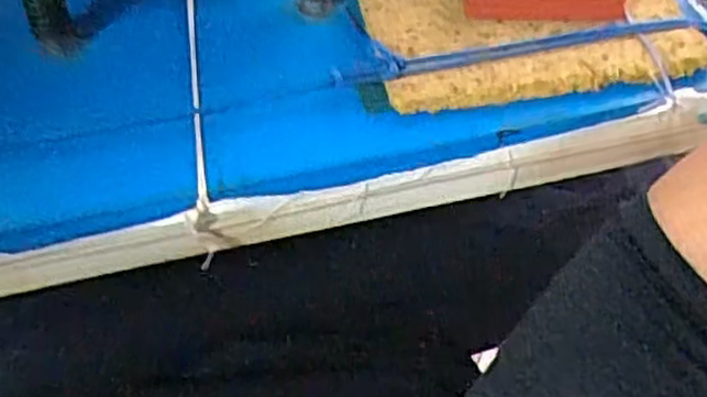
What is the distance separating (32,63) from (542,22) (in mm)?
297

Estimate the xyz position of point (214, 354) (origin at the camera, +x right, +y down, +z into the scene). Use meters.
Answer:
(-0.087, 0.097, 0.504)

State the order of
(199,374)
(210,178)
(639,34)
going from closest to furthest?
(210,178) < (639,34) < (199,374)

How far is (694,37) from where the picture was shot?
1.480 feet

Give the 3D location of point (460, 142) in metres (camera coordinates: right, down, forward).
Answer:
(0.058, -0.031, 0.421)

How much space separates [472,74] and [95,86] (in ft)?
0.70

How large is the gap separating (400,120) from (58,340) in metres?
0.24

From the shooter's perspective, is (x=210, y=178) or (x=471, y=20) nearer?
(x=210, y=178)

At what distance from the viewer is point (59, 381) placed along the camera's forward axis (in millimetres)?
477

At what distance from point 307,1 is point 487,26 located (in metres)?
0.11

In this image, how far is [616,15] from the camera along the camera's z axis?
1.483ft

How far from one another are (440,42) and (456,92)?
0.136 feet

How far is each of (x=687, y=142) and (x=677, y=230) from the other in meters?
0.18

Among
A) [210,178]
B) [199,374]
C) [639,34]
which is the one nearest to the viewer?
[210,178]

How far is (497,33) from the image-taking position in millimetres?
458

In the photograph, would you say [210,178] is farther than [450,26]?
No

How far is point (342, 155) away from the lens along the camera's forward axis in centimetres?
41.4

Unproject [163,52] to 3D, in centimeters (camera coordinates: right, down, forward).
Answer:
(-10.7, -8.2, 43.8)

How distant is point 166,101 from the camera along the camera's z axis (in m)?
0.43

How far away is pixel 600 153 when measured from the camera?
17.90 inches

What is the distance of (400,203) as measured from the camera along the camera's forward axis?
0.44 meters

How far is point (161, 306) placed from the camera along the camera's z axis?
497 mm

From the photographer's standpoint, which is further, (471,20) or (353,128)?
(471,20)
